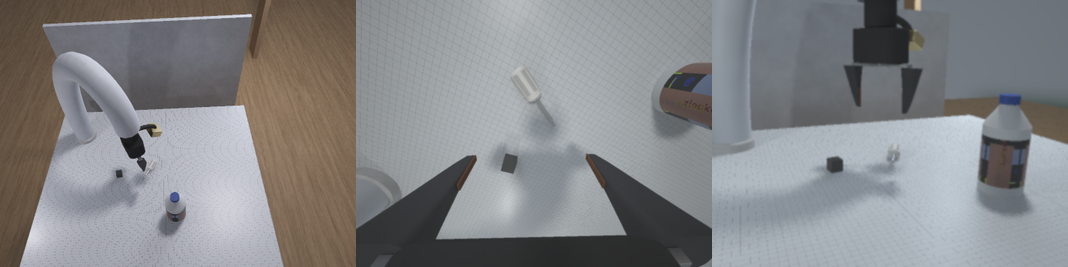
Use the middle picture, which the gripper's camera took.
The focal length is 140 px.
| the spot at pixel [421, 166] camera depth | 25cm |
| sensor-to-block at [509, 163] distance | 23cm |
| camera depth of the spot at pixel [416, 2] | 16cm |
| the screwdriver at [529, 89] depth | 18cm |
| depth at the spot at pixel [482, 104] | 21cm |
